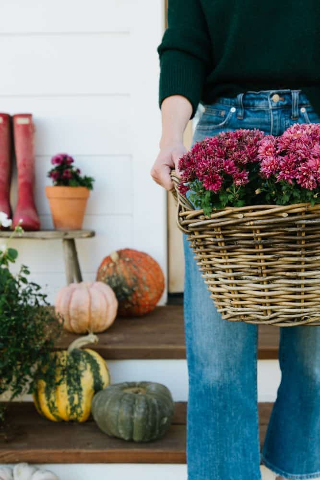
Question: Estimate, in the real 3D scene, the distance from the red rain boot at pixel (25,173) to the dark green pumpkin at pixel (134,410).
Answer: 0.99 metres.

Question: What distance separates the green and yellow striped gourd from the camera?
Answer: 2.35 metres.

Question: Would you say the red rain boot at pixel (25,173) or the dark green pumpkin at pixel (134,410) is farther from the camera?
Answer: The red rain boot.

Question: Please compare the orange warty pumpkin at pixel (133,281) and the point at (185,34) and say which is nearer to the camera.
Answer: The point at (185,34).

